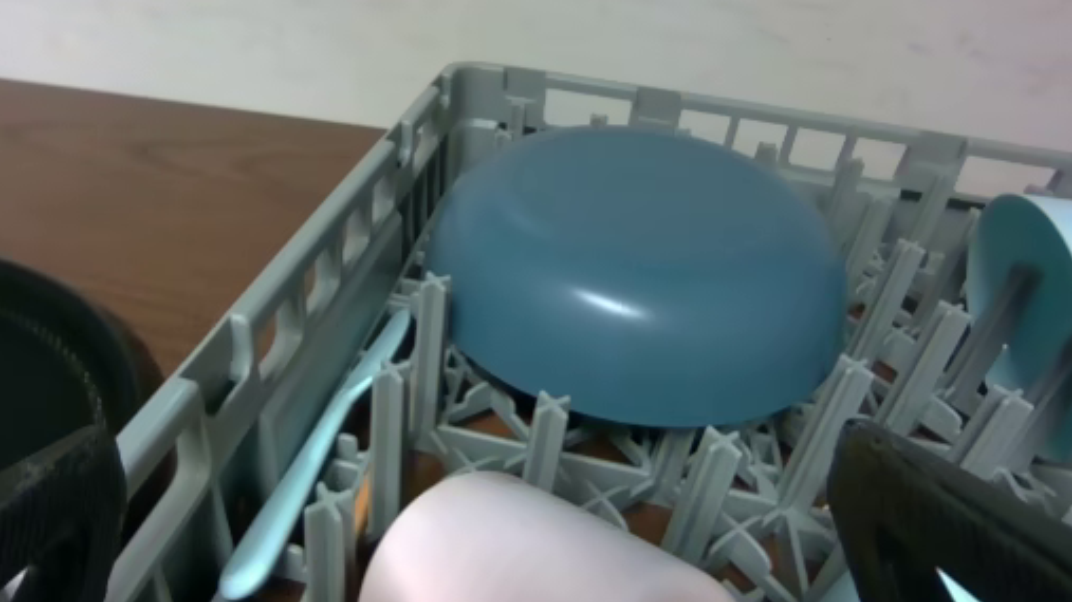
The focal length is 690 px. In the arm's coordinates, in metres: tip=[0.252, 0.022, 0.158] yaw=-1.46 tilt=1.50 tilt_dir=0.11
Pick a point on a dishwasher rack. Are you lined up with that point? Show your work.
Dishwasher rack: pixel (225, 421)
Going straight down, the gripper lands: below the image
Gap right in the image: about -0.078 m
Gap up in the image: about 0.097 m
Image right, in the arm's axes = (cos(yaw), sin(yaw)) = (cos(-1.46), sin(-1.46)) = (0.111, -0.994)
Image up, in the arm's axes = (-sin(yaw), cos(yaw)) = (0.994, 0.111)
Move = gap right * image right + gap up * image up = -0.078 * (0.111, -0.994) + 0.097 * (0.994, 0.111) = (0.088, 0.088) m
New position = tip + move = (0.252, 0.022) + (0.088, 0.088) = (0.340, 0.110) m
Length of the move = sqrt(0.088^2 + 0.088^2) = 0.124 m
Lined up (within 0.02 m)? 0.124 >= 0.02, so no
